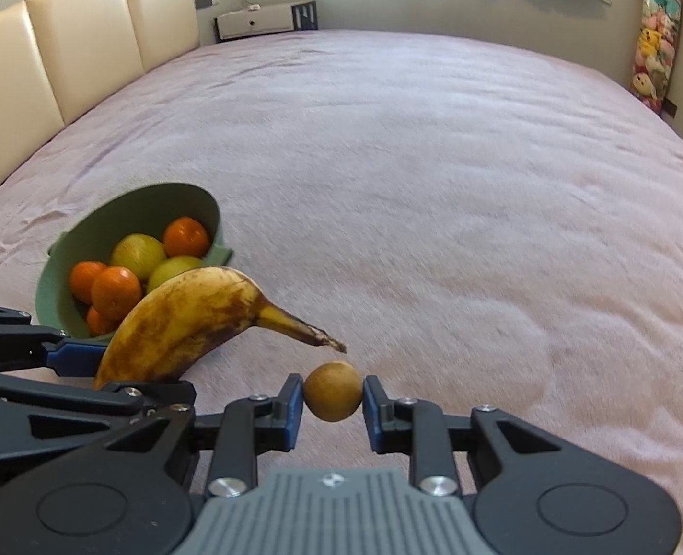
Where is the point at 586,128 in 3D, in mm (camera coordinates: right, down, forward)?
(507, -317, 573)

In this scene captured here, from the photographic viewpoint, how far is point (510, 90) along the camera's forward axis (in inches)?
27.46

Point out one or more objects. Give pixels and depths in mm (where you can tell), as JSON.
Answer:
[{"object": "small round brown fruit", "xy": [332, 391], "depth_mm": 131}, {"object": "pink bedspread", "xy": [435, 178], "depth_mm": 433}, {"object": "cream padded headboard", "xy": [42, 72]}]

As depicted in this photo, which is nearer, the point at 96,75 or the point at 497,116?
the point at 497,116

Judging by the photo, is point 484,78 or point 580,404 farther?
point 484,78

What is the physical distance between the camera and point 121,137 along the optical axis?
675mm

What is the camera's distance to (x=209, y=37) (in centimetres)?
163.6

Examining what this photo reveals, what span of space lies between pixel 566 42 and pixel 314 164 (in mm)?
2191

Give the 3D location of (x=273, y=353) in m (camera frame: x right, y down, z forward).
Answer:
(-0.054, 0.061, 0.282)

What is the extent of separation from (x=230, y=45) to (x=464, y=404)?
168.2cm

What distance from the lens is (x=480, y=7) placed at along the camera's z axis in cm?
156.1

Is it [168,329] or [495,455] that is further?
[168,329]

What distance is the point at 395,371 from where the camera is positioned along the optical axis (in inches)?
10.39

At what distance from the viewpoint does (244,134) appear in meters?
0.572

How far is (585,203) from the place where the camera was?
391mm

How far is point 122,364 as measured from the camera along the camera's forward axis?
0.137 metres

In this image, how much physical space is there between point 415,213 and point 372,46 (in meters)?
0.948

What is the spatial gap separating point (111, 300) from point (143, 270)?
0.047m
